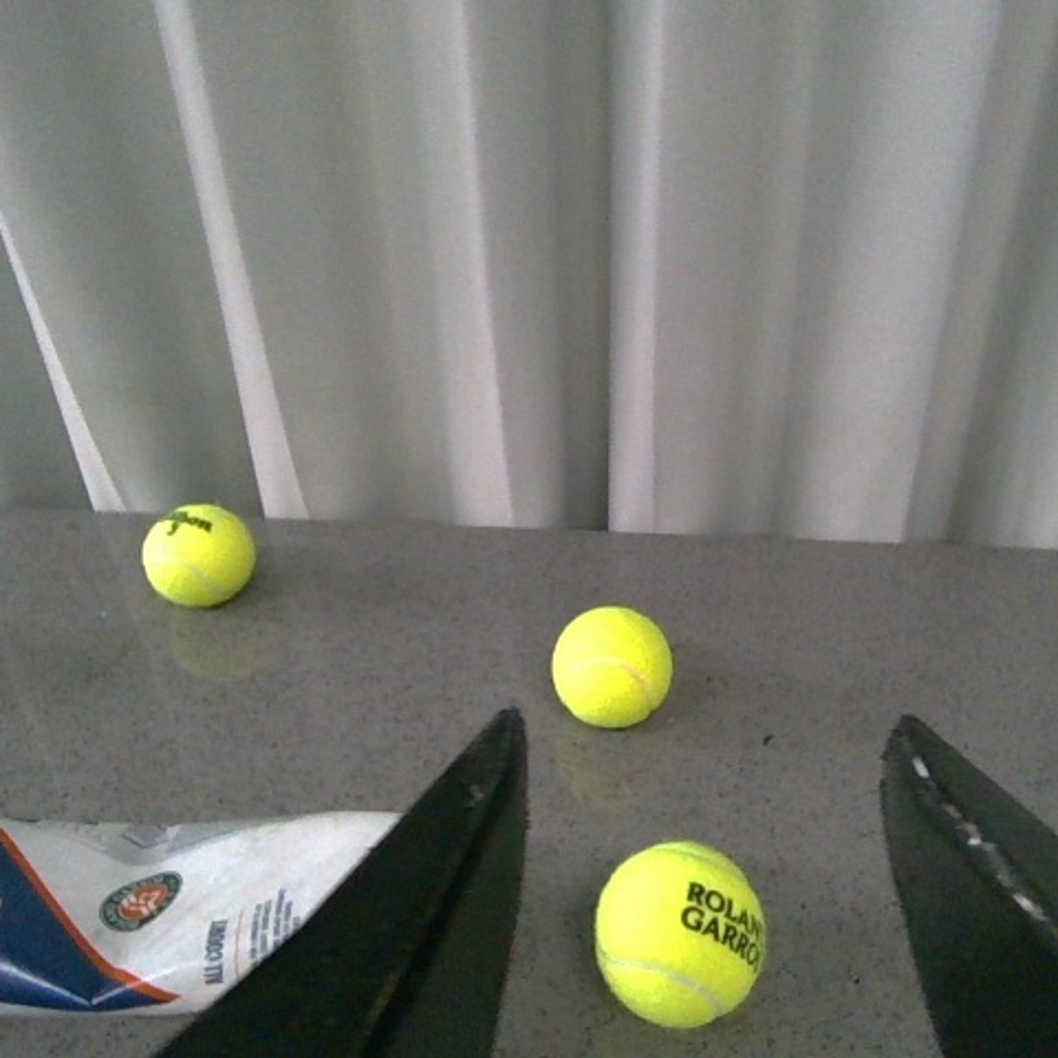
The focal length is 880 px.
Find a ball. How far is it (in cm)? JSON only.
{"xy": [684, 937], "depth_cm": 32.5}
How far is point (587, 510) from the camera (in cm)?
72.2
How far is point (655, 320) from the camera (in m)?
0.598
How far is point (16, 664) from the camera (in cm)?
54.9
